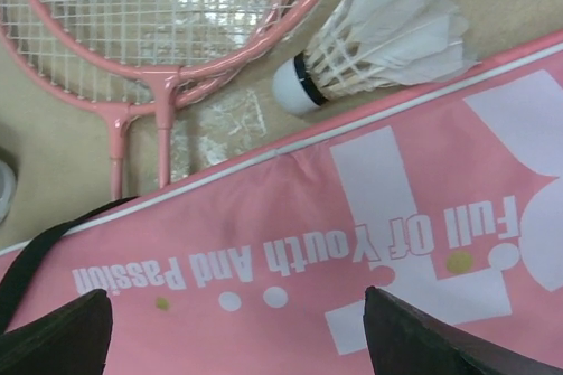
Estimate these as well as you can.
- the pink bag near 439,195 sideways distance from gripper (m): right: 0.09
- fingertips to the pink bag along approach axis (m): 0.06
- finger-to-white shuttlecock near 394,33 gap (m): 0.11
